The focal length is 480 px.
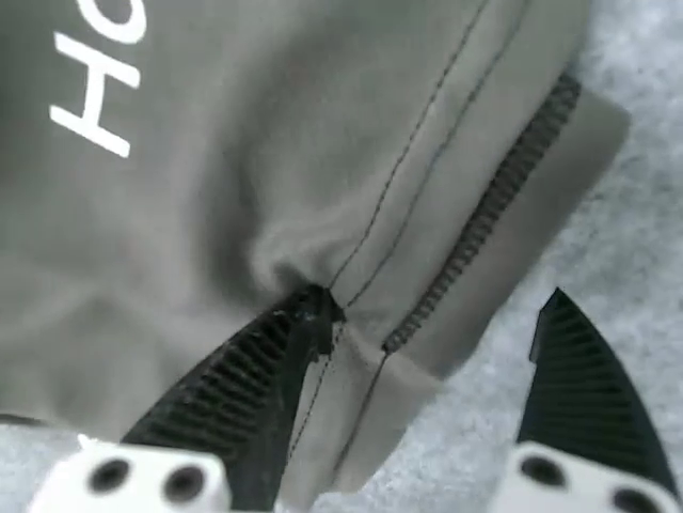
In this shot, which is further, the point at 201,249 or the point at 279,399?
the point at 201,249

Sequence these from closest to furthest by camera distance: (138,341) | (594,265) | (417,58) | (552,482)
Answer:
(552,482), (417,58), (594,265), (138,341)

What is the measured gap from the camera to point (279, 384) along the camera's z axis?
9.8 centimetres

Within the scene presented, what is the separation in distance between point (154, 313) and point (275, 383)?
2.63 inches

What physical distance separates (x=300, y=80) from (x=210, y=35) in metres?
0.020

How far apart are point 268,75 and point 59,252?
0.088 m

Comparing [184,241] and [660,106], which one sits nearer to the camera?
[660,106]

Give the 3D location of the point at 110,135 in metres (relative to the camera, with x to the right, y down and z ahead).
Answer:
(-0.054, -0.027, 0.116)

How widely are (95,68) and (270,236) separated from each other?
0.176 ft

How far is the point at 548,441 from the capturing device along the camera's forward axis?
0.081 metres

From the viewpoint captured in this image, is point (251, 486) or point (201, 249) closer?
point (251, 486)

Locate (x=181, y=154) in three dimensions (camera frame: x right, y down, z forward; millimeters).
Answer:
(-36, -22, 112)

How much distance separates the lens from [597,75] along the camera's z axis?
0.093m

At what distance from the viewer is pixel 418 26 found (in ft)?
0.297

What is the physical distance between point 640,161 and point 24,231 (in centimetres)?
15.9

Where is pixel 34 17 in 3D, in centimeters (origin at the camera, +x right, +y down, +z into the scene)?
(-6.4, -5.0, 10.3)

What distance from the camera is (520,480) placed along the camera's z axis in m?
0.072

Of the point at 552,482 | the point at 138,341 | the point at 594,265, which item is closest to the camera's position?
the point at 552,482

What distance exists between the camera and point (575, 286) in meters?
0.121

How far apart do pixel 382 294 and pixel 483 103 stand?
5.0cm

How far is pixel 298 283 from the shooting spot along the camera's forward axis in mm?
125

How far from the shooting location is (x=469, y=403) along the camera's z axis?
15.4 centimetres

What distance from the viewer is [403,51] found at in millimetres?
94
